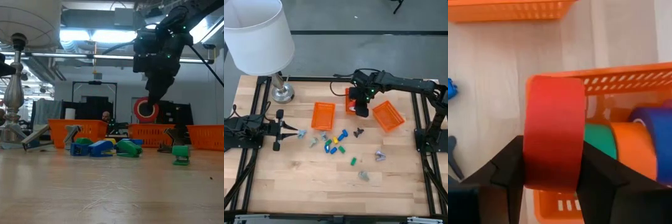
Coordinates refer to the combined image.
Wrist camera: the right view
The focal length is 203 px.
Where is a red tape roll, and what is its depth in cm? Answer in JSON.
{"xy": [553, 130], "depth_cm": 8.1}
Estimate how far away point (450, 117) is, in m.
0.218
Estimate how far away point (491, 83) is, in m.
0.214
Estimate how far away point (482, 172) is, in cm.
6.5
